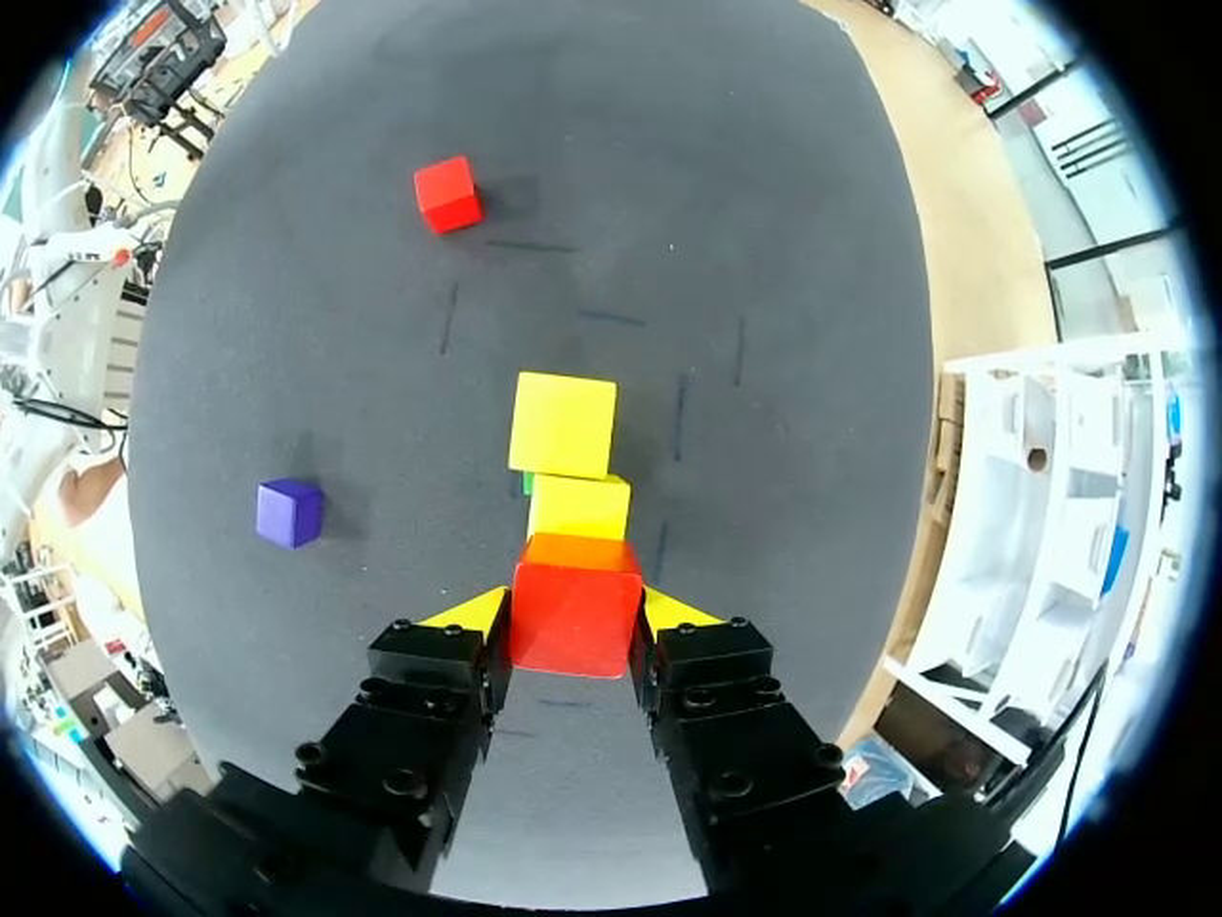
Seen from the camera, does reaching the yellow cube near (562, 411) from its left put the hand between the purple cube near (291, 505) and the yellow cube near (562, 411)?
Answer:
yes
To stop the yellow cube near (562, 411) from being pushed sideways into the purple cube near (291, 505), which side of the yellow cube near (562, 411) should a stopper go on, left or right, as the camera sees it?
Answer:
left
